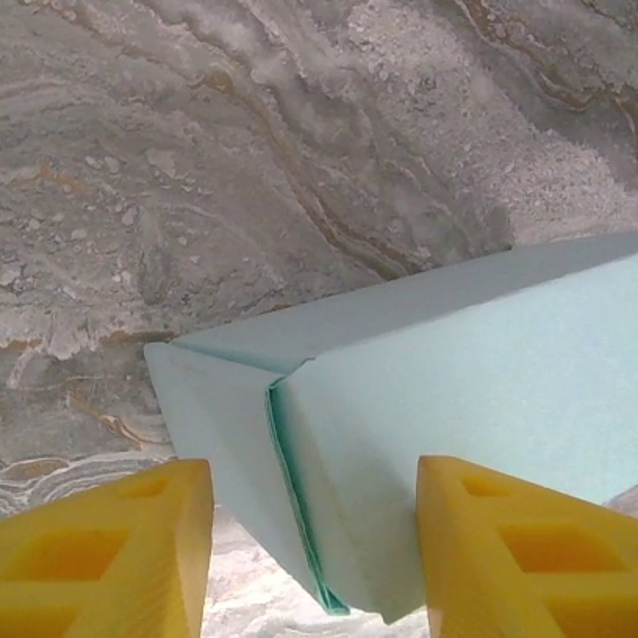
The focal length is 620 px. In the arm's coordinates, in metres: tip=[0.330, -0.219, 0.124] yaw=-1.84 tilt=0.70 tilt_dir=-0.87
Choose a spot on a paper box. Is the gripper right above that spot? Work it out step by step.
Paper box: at (573, 365)
Spot straight below the gripper: (279, 477)
Offset right in the image ≈ 0.060 m
Offset up in the image ≈ 0.017 m
Image right, in the arm's axes = (cos(yaw), sin(yaw)) = (cos(-1.84), sin(-1.84)) = (-0.266, -0.964)
Image up, in the arm's axes = (-sin(yaw), cos(yaw)) = (0.964, -0.266)
Move = offset right × image right + offset up × image up = 0.060 × (-0.266, -0.964) + 0.017 × (0.964, -0.266) = (0.000, -0.062) m
New position = tip + move = (0.330, -0.219) + (0.000, -0.062) = (0.330, -0.281) m
Length of the move = √(0.000² + (-0.062)²) = 0.062 m
Lined up (within 0.02 m)? 0.062 ≥ 0.02, so no
